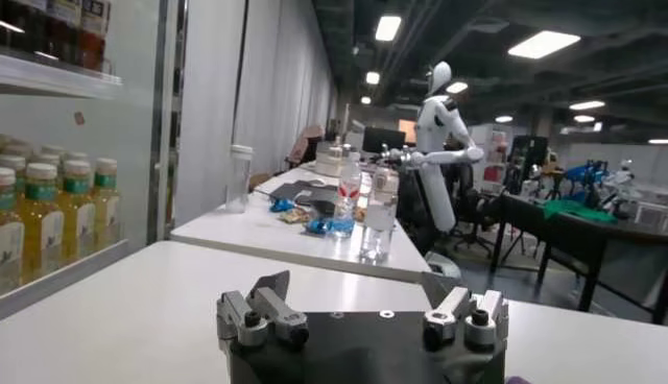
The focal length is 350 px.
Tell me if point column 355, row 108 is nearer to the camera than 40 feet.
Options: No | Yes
Yes
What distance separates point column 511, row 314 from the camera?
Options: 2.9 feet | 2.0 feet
2.0 feet
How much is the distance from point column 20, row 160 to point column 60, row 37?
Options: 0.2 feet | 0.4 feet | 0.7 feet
0.7 feet
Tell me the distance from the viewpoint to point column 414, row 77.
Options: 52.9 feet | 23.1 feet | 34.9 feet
23.1 feet
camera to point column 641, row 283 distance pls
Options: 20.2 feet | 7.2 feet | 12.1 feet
7.2 feet
